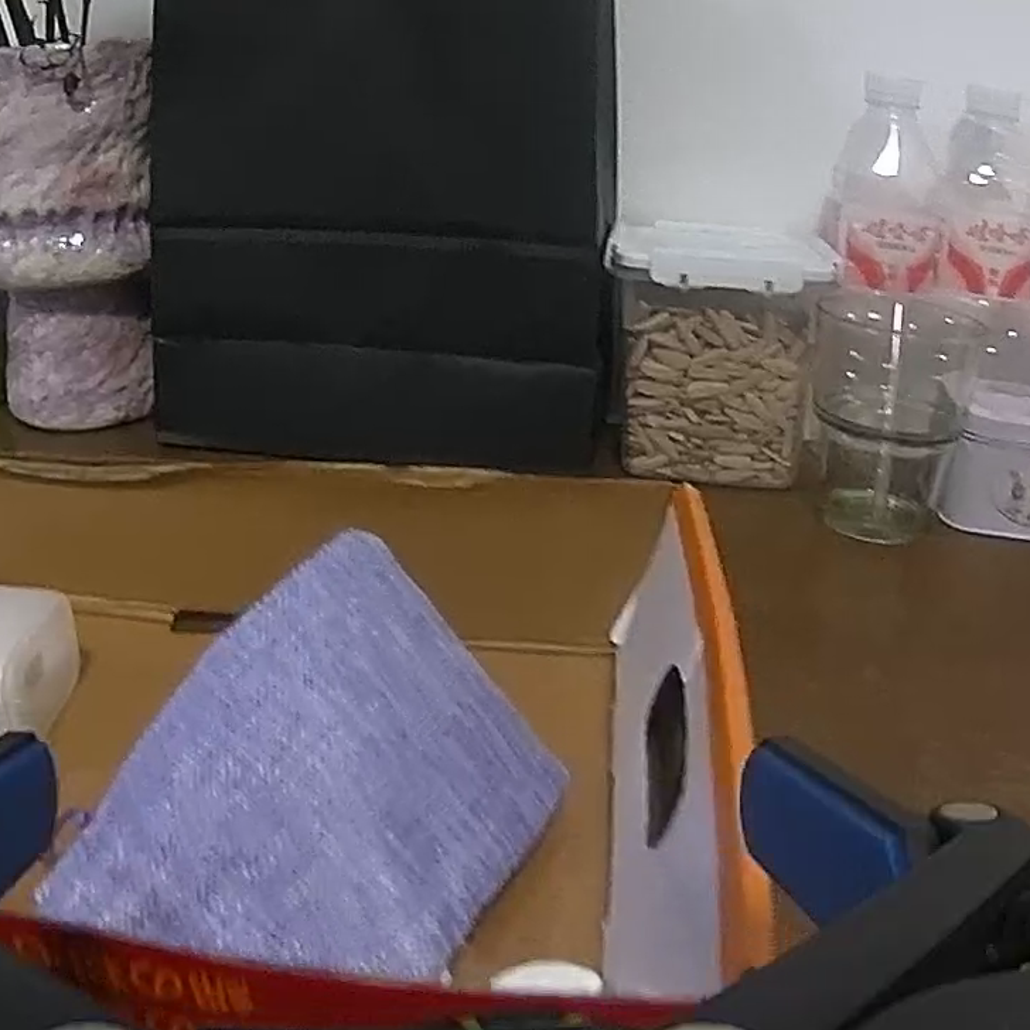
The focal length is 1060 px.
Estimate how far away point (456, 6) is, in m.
0.491
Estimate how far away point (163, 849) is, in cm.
24.3
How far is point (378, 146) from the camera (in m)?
0.530
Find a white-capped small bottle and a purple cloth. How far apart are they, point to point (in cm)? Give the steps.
White-capped small bottle: pixel (993, 228), depth ≈ 51.0 cm
Purple cloth: pixel (333, 791), depth ≈ 25.1 cm
Difference across the image ≈ 41.1 cm
Depth difference = 51.0 − 25.1 = 25.9 cm
Total distance = √(difference across the image² + depth difference²) = √(41.1² + 25.9²) = 48.6 cm
